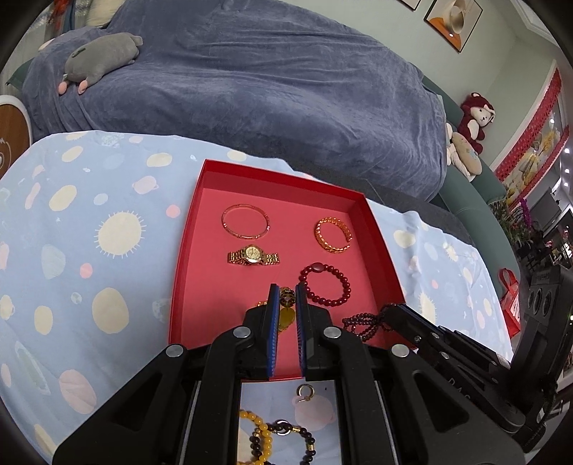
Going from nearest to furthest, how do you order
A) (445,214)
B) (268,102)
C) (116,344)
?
(116,344) < (445,214) < (268,102)

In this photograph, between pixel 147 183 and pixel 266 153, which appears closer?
pixel 147 183

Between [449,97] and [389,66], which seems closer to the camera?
[389,66]

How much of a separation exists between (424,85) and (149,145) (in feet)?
5.955

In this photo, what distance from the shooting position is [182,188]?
27.7cm

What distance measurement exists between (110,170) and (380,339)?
1.480 feet

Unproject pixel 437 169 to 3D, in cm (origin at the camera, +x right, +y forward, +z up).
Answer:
(87.5, 102.4, 36.4)

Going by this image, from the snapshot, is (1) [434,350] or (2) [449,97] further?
(2) [449,97]

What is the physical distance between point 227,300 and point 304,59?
45.50 inches

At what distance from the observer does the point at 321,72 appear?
895 millimetres

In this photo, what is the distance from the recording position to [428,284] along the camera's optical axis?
33.2 cm

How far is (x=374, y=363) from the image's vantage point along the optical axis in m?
0.062

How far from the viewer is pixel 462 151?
1.306 m

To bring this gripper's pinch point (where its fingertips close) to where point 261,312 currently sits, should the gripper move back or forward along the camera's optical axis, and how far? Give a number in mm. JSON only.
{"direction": "back", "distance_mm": 38}

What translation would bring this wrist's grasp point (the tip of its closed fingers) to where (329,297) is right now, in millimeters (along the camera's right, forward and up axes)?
(52, 123, -43)

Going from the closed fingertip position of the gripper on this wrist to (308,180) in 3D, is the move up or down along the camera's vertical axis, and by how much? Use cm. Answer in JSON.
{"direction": "up", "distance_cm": 10.7}

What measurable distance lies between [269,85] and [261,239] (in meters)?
0.832

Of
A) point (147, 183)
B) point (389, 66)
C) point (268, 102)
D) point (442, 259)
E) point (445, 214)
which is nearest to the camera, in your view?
point (147, 183)

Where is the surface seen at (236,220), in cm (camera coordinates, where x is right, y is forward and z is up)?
(-6.4, 27.4, 1.5)

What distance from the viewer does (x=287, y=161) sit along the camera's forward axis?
1.318 feet

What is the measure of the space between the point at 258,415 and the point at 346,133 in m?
0.918

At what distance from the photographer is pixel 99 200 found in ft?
0.705

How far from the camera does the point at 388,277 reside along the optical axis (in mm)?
256

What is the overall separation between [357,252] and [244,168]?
19.9cm

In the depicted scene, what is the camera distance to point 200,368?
6.1cm

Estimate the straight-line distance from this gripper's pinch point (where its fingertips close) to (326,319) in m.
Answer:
0.043

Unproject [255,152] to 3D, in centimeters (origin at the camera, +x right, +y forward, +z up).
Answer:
(-11.6, 78.0, 29.8)
